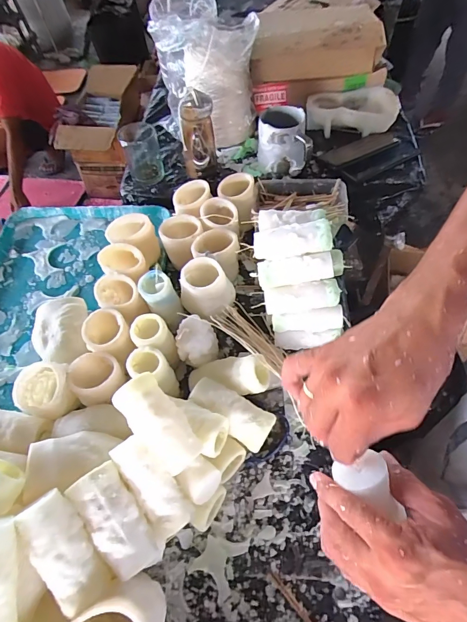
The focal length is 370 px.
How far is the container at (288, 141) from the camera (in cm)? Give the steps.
Endpoints: (283, 106), (283, 176)
Physical size ≈ 13.5 cm
Apparent size = 176 - 106 = 70 px
Distance from the camera = focal length · physical size / apparent size = 370 · 13.5 / 70 = 71.4 cm
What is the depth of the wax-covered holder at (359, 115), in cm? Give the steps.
Endpoints: (306, 120), (401, 107)
Physical size ≈ 20.5 cm
Apparent size = √((401 - 306)² + (120 - 107)²) = 96 px
Distance from the camera = focal length · physical size / apparent size = 370 · 20.5 / 96 = 79.0 cm
